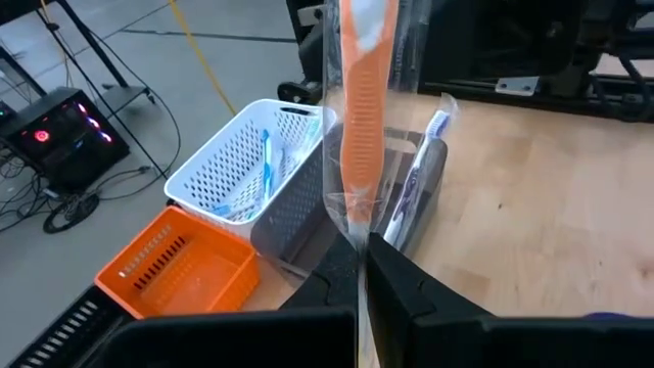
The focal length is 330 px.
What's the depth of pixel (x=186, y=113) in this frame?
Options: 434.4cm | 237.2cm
237.2cm
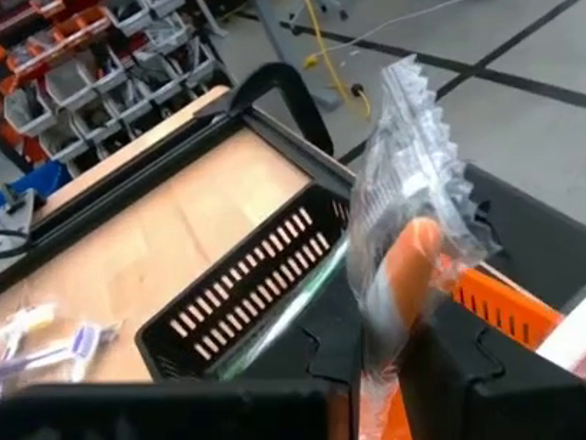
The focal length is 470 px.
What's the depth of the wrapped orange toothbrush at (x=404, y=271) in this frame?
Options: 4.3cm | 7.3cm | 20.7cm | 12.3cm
7.3cm
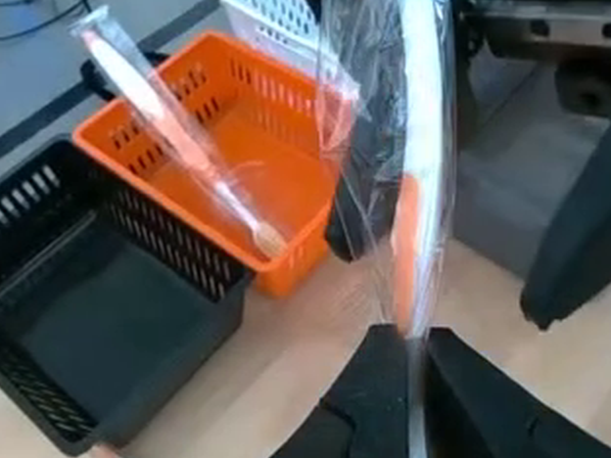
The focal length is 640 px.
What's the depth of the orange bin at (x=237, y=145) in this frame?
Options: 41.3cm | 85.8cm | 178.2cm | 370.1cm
41.3cm
